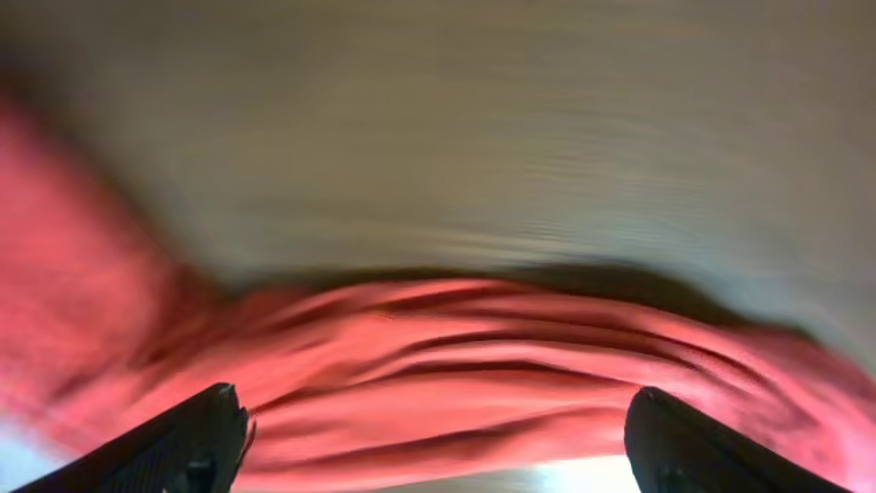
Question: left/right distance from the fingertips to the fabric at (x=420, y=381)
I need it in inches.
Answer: 0.3 left

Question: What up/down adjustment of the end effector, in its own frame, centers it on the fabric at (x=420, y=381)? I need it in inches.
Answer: 3.5 down

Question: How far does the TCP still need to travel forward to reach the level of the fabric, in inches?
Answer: 4.2

